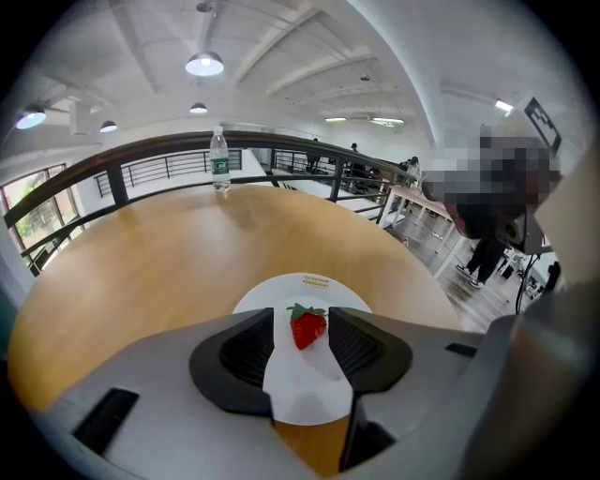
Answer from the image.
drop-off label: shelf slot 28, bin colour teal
Operator: Checking: how far is the strawberry at (x=307, y=328) from my camera right now?
Robot: around 4.9 inches
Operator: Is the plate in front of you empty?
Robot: No, it isn't.
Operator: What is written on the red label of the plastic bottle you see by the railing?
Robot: The bottle's label is green rather than red, and its writing is too small to read clearly.
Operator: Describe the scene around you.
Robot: A gripper is positioned over a white plate holding a red strawberry, on a round wooden table. A clear plastic bottle stands toward the far edge of the table, with a dark railing behind it. Beyond that is a bright, white-walled indoor space with hanging lamps and some people.
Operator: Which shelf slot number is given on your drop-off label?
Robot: The label gives shelf slot 28.
